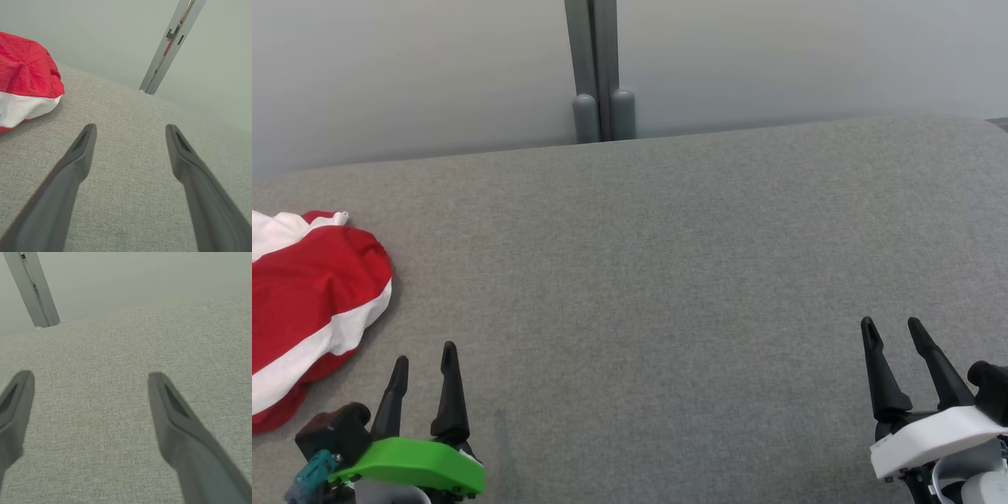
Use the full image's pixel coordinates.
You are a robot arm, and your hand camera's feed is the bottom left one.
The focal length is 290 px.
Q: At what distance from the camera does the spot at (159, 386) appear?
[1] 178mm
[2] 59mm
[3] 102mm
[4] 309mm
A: 3
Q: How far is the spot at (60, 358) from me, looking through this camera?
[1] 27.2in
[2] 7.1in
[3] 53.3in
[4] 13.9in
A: 4
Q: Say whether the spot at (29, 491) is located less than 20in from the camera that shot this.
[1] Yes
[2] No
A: 1
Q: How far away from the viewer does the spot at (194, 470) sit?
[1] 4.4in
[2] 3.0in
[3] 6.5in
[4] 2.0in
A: 2
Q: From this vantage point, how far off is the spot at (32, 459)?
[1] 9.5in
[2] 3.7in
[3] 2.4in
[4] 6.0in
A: 1
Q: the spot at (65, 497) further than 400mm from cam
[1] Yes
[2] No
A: 2
